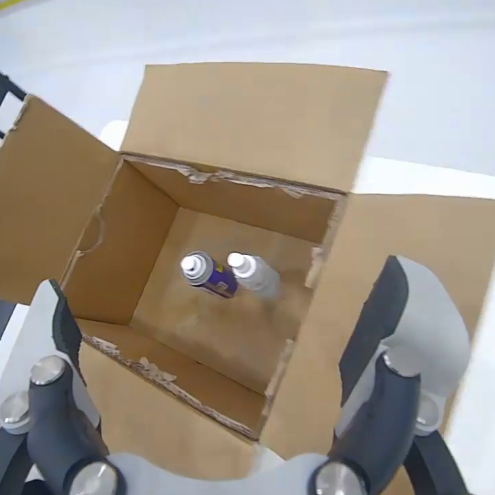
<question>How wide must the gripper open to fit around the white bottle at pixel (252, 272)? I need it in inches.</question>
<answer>1.7 inches</answer>
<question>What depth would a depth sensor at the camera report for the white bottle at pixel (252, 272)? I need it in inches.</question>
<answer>15.1 inches</answer>
